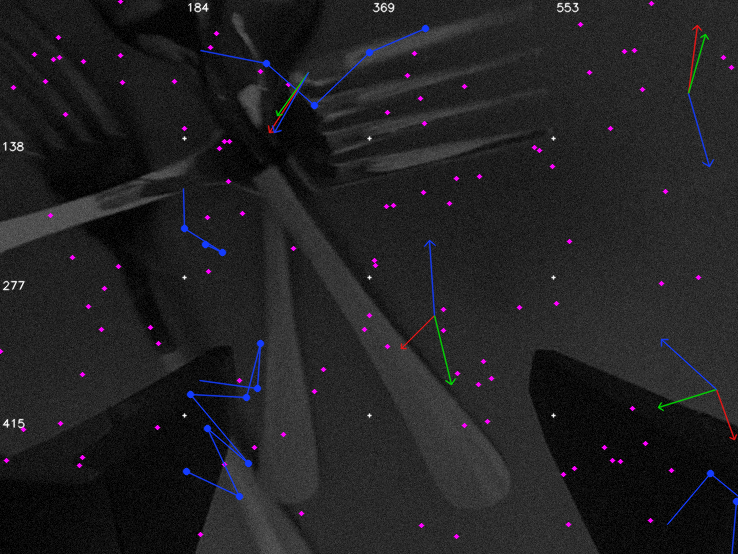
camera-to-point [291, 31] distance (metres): 0.10
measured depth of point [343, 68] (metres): 0.11
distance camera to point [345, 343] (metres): 0.13
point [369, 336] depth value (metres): 0.13
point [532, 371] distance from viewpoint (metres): 0.11
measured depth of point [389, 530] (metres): 0.16
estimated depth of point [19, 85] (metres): 0.11
